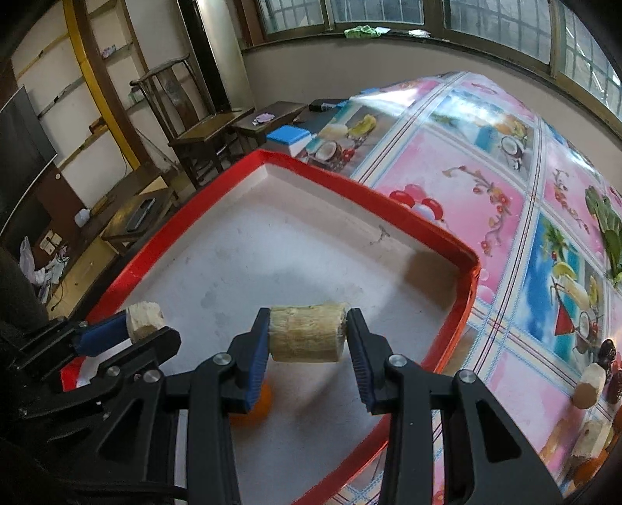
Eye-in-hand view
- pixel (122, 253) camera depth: 88.4 centimeters.
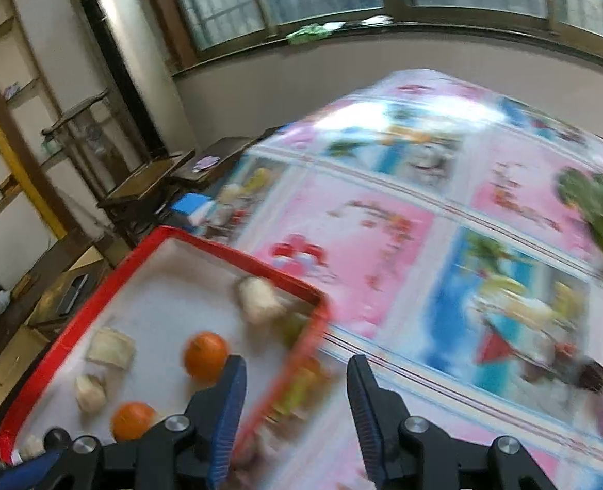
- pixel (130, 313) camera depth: 26.2 centimeters.
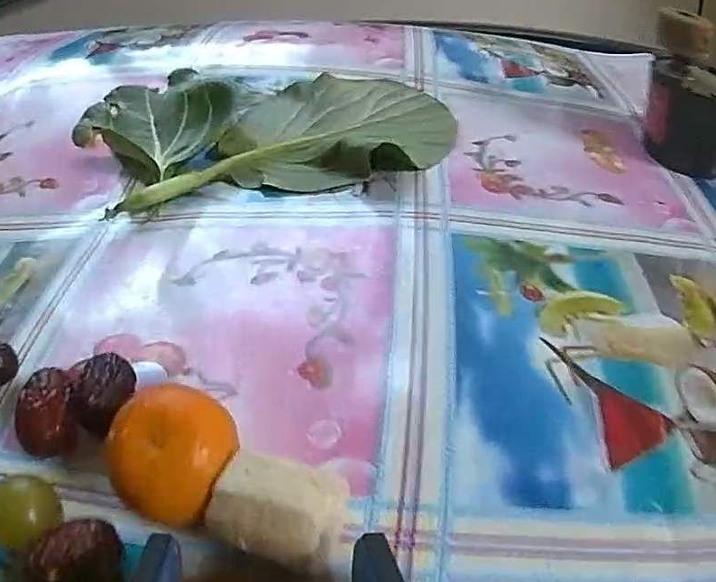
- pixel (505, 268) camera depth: 21.2 centimeters.
